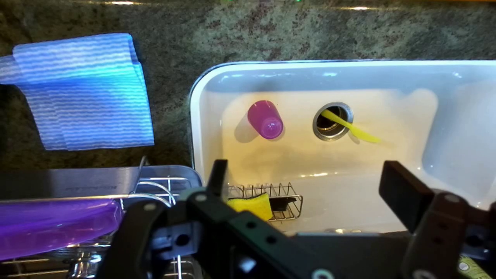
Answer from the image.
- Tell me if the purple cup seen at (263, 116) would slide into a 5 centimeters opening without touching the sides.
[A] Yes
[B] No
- B
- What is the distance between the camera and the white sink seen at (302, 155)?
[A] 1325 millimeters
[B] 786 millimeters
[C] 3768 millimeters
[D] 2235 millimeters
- B
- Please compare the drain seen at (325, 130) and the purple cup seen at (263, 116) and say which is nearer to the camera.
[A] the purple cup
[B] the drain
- A
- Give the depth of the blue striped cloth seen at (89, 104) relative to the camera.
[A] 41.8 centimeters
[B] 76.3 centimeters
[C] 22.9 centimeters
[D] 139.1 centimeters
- A
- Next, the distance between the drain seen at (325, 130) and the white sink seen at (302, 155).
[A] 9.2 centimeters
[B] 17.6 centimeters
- A
